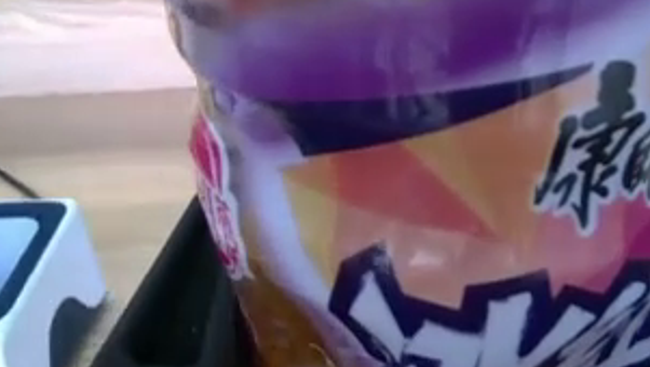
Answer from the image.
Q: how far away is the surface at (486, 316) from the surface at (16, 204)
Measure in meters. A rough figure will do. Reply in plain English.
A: approx 0.37 metres
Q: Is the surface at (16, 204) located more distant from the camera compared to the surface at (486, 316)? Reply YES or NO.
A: YES
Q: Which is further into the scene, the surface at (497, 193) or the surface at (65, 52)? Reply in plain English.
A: Probably the surface at (65, 52).
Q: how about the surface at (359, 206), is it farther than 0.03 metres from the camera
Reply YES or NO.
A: YES
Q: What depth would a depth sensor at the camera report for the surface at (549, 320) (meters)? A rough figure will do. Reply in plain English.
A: I'd estimate 0.07 metres.
